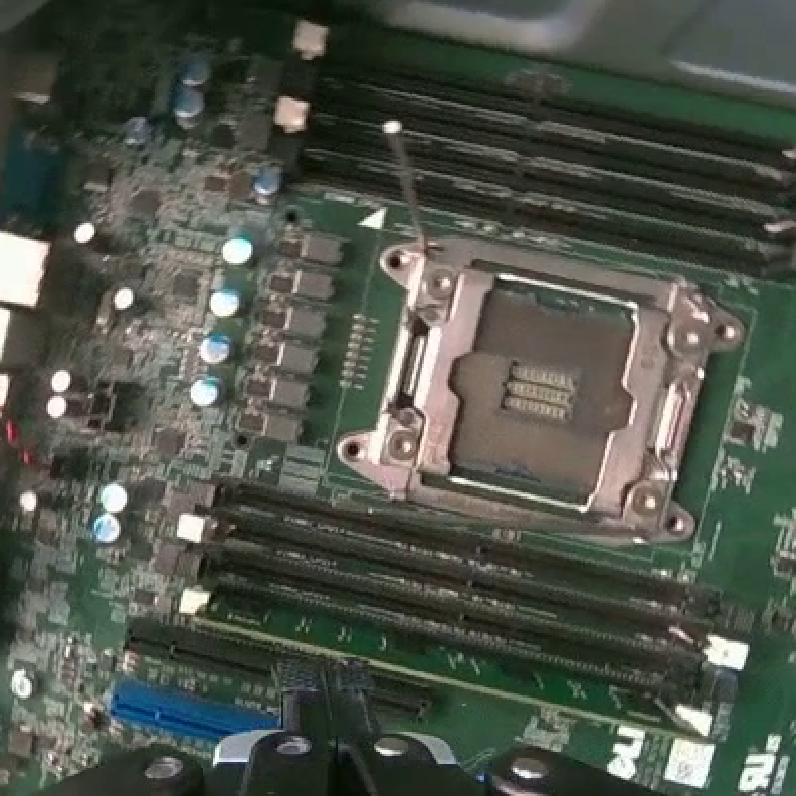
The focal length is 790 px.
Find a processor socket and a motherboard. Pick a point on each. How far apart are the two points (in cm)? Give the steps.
Processor socket: pixel (545, 374), depth ~ 22.4 cm
Motherboard: pixel (487, 374), depth ~ 22.4 cm
Difference in the image plane ~ 1.7 cm
Depth difference = 22.4 - 22.4 = 0.0 cm
Distance = sqrt(difference in the image plane**2 + depth difference**2) = sqrt(1.7**2 + 0.0**2) = 1.7 cm
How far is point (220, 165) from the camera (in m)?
0.231
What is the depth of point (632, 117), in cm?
21.8
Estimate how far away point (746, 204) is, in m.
0.216
